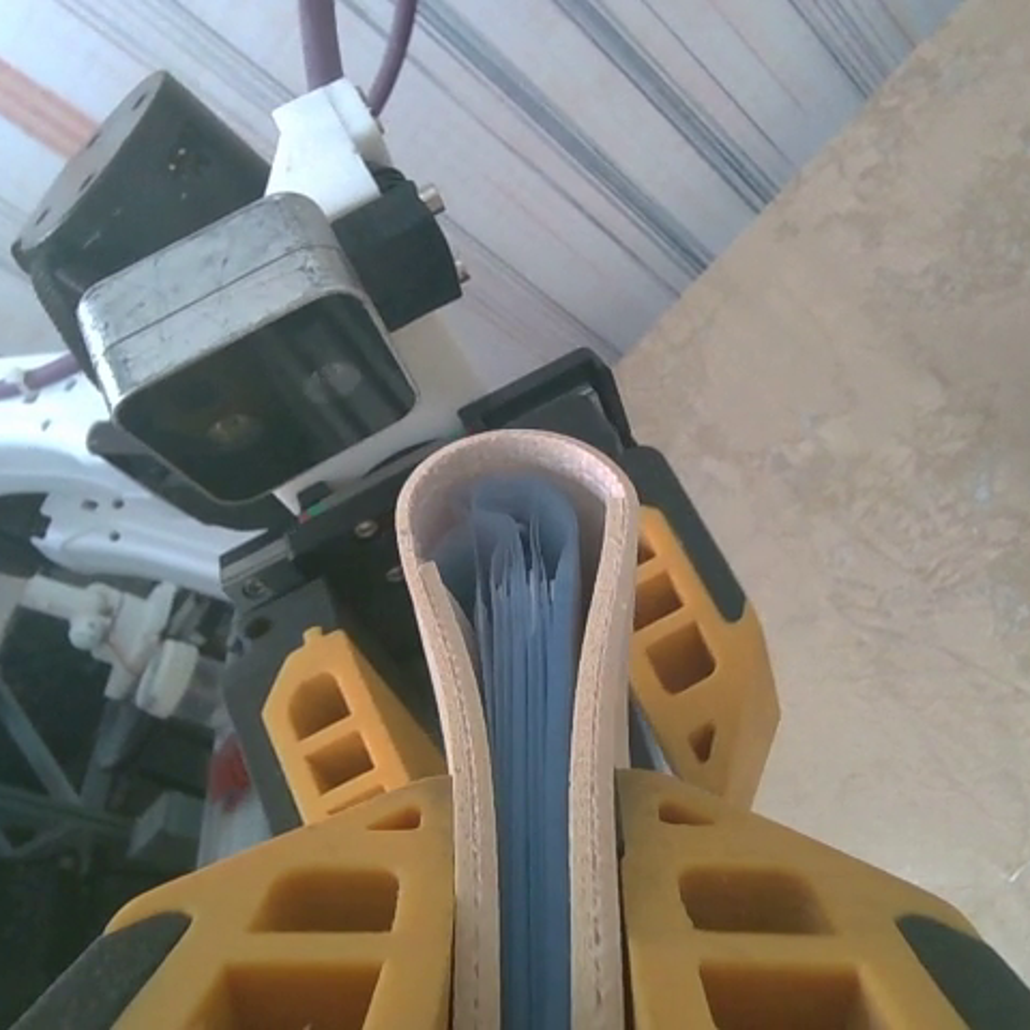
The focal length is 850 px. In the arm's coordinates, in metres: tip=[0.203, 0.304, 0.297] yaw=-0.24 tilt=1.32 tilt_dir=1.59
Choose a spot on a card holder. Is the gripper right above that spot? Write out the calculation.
Card holder: at (501, 462)
Where the gripper would land: right of the picture
Gap right in the picture ≈ 0.011 m, after correcting for the viewing angle (in raw pixels, the point is left of the landing spot)
Gap up in the picture ≈ 0.034 m
Picture right, in the arm's axes = (cos(yaw), sin(yaw)) = (cos(-0.24), sin(-0.24)) = (0.971, -0.238)
Picture up, in the arm's axes = (-sin(yaw), cos(yaw)) = (0.238, 0.971)
Move = gap right × picture right + gap up × picture up = 0.011 × (0.971, -0.238) + 0.034 × (0.238, 0.971) = (0.019, 0.030) m
Goal = tip + move = (0.203, 0.304) + (0.019, 0.030) = (0.222, 0.334) m
Distance to move = √(0.019² + 0.030²) = 0.036 m
Lined up (within 0.02 m)? 0.036 ≥ 0.02, so no
